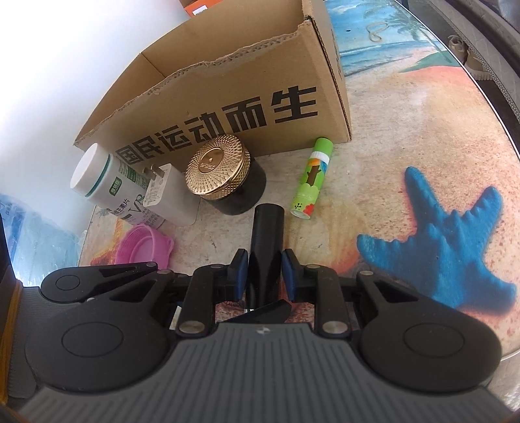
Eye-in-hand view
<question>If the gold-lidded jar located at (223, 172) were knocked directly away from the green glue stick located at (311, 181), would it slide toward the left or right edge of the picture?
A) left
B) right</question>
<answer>A</answer>
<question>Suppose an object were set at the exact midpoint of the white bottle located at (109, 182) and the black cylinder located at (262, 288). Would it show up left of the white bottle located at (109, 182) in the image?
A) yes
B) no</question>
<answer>B</answer>
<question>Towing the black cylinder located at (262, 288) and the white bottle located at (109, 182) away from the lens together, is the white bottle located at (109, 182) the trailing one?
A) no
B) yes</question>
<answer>A</answer>
